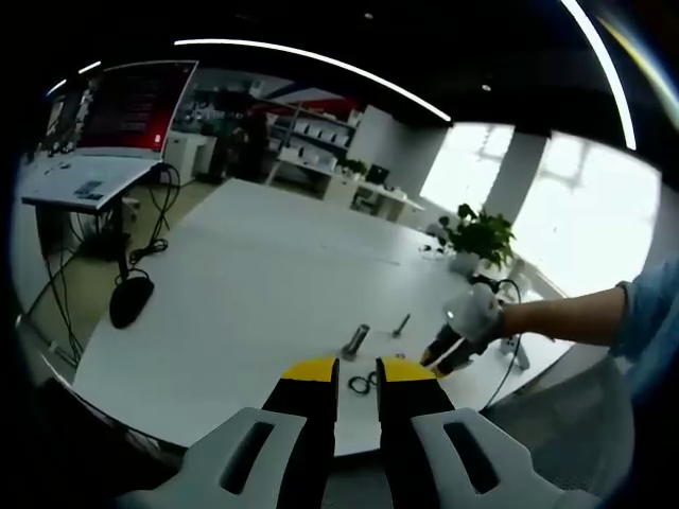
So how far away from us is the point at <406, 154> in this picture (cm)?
547.0 cm
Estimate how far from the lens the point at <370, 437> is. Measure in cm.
23.0 cm
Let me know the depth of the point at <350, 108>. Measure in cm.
511.2 cm
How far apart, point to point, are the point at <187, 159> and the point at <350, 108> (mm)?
4377 mm
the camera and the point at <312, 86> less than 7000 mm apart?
Yes
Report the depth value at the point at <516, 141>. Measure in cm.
241.7 cm
